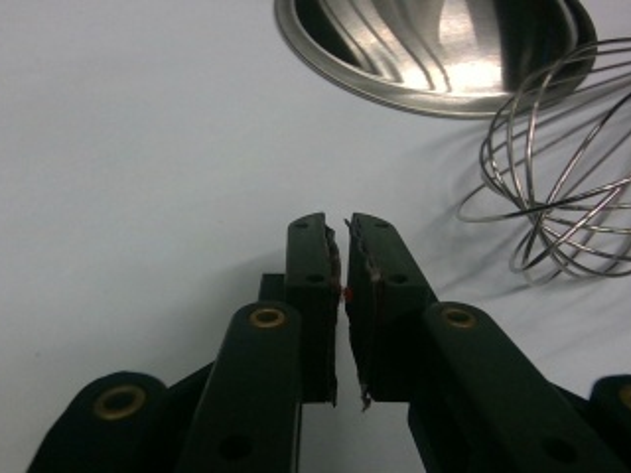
Is the spot at pixel (275, 207) nearer than 70 millimeters to the camera or not? Yes or no?
Answer:
No.
The spot at pixel (253, 245) is how far from the camera? No need to be exact.
Answer:
129 millimeters.
Calculate the distance from the spot at pixel (194, 231) to the spot at pixel (304, 73). No need to be exact.
Answer:
84 millimeters.
Does the spot at pixel (156, 205) lie beyond 300 millimeters of the camera? Yes or no?
Answer:
No.
When you look at this picture and think about how far things are from the camera, which would you say is nearer, the spot at pixel (541, 403) or the spot at pixel (194, 231)?
Answer:
The spot at pixel (541, 403).
